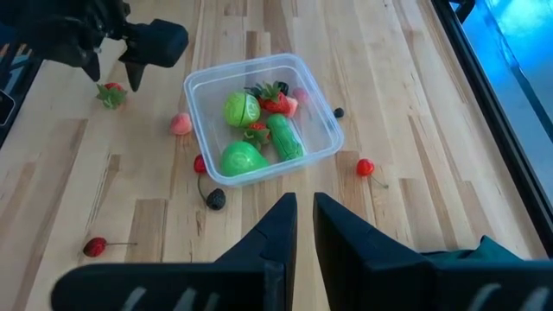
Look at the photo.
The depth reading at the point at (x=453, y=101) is 48 centimetres.
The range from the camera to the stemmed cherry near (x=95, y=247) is 31 centimetres.
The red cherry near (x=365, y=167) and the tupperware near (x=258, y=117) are 17 centimetres apart.
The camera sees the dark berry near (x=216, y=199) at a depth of 35 centimetres.
